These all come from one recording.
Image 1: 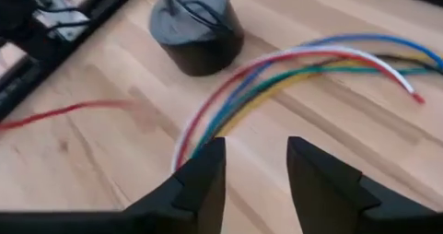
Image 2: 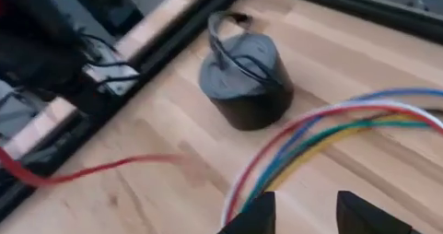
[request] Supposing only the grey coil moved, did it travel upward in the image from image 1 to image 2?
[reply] no
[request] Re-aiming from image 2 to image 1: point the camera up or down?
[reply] down
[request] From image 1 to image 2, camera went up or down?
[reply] up
